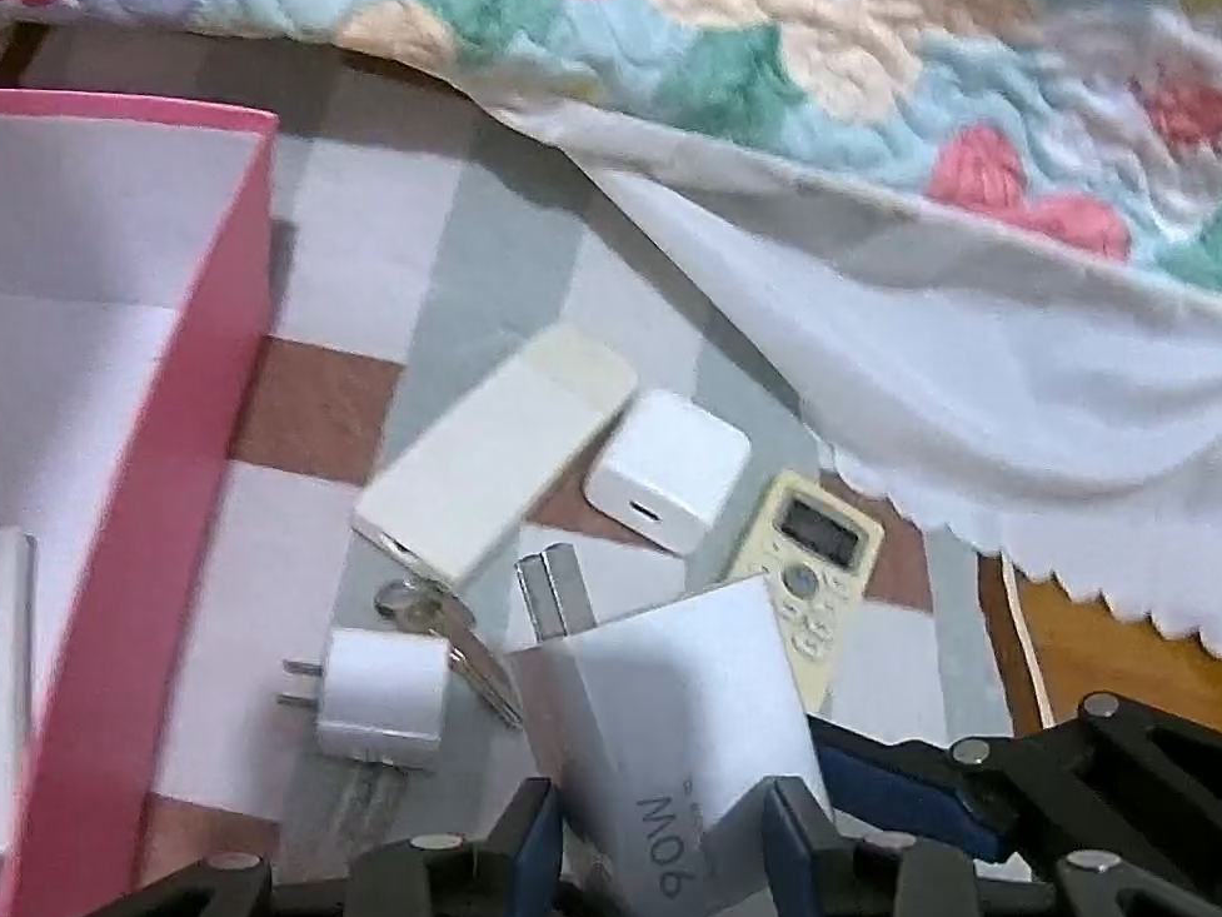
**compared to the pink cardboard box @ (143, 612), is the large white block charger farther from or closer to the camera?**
Closer

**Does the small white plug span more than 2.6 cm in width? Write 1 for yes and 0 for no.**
1

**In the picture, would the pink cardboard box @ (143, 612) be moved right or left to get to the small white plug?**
Right

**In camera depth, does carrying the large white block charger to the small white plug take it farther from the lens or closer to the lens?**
Farther

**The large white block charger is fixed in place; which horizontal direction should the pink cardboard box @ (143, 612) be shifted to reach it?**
Right

